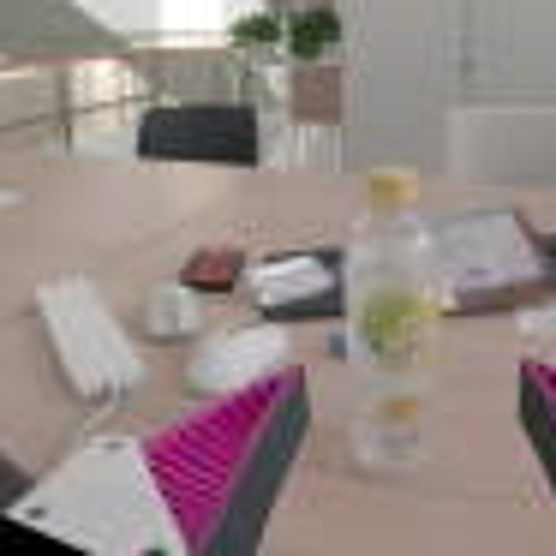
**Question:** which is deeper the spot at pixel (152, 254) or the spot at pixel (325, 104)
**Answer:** The spot at pixel (325, 104) is more distant.

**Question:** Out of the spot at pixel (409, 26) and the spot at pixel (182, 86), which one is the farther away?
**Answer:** The spot at pixel (182, 86) is deeper.

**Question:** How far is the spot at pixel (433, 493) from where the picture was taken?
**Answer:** Its depth is about 1.1 ft.

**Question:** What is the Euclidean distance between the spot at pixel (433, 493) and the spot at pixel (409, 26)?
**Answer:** approx 10.0 ft

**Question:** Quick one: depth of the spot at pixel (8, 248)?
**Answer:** The spot at pixel (8, 248) sits about 2.8 ft away.

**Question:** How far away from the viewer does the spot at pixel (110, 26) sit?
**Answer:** Estimated at 11.7 ft.

